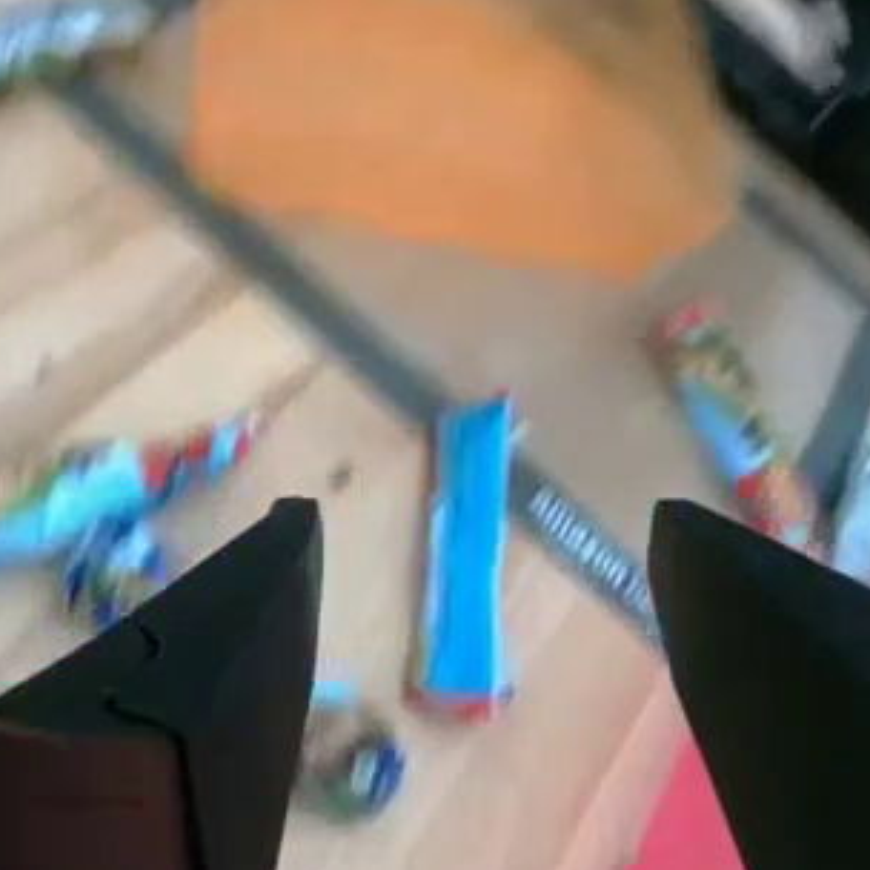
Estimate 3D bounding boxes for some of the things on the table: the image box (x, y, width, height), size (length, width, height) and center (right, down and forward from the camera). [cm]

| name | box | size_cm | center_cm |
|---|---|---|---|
| colorful snack wrapper | [409, 395, 106, 326] | [11.9, 2.9, 2.8] | [1.0, 4.5, 35.7] |

